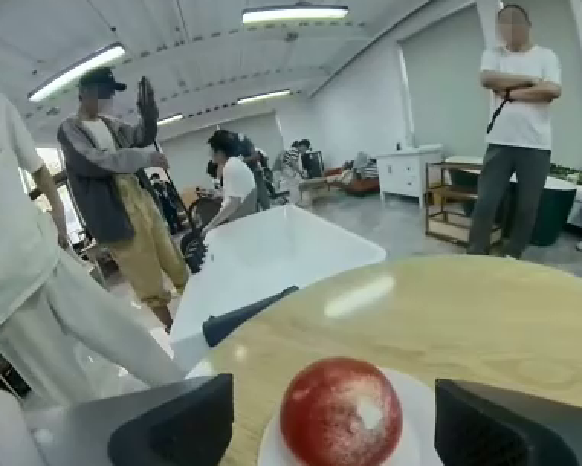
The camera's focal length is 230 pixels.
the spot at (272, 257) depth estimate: 1914 mm
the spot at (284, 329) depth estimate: 298 mm
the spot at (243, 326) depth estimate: 332 mm
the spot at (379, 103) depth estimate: 3701 mm
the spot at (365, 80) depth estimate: 3836 mm
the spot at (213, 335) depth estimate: 595 mm
